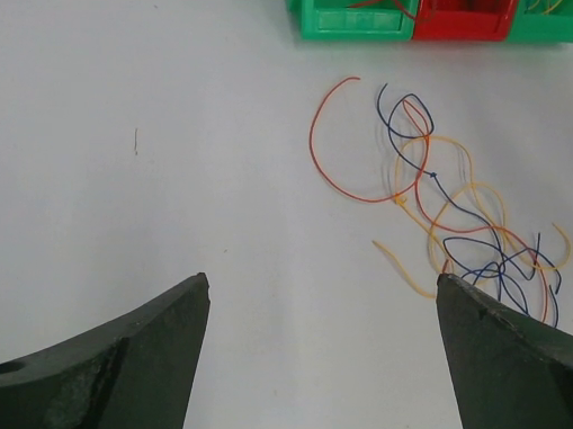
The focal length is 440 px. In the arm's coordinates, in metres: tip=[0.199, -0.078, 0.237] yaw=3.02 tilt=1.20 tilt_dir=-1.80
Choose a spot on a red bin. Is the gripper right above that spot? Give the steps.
Red bin: at (466, 18)
Going straight down, the gripper lands at: (255, 332)
Offset right in the image ≈ 0.207 m
Offset up in the image ≈ 0.327 m
Image right, in the arm's axes = (cos(yaw), sin(yaw)) = (cos(3.02), sin(3.02)) = (-0.993, 0.121)
Image up, in the arm's axes = (-sin(yaw), cos(yaw)) = (-0.121, -0.993)
Move = offset right · image right + offset up · image up = 0.207 · (-0.993, 0.121) + 0.327 · (-0.121, -0.993) = (-0.245, -0.300) m
Goal = tip + move = (0.199, -0.078) + (-0.245, -0.300) = (-0.046, -0.378) m
Distance to move = √((-0.245)² + (-0.300)²) = 0.387 m
Lined up (within 0.02 m)? 0.387 ≥ 0.02, so no
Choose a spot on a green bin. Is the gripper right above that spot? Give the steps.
Green bin: at (351, 18)
Going straight down, the gripper lands at: (255, 332)
Offset right in the image ≈ 0.077 m
Offset up in the image ≈ 0.299 m
Image right, in the arm's axes = (cos(yaw), sin(yaw)) = (cos(3.02), sin(3.02)) = (-0.993, 0.121)
Image up, in the arm's axes = (-sin(yaw), cos(yaw)) = (-0.121, -0.993)
Move = offset right · image right + offset up · image up = 0.077 · (-0.993, 0.121) + 0.299 · (-0.121, -0.993) = (-0.113, -0.288) m
Goal = tip + move = (0.199, -0.078) + (-0.113, -0.288) = (0.086, -0.366) m
Distance to move = √((-0.113)² + (-0.288)²) = 0.309 m
Lined up (within 0.02 m)? 0.309 ≥ 0.02, so no
